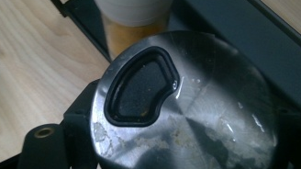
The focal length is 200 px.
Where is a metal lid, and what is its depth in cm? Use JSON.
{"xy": [185, 117], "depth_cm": 6.7}
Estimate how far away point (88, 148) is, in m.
0.075
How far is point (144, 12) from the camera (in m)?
0.132
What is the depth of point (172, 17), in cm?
26.5
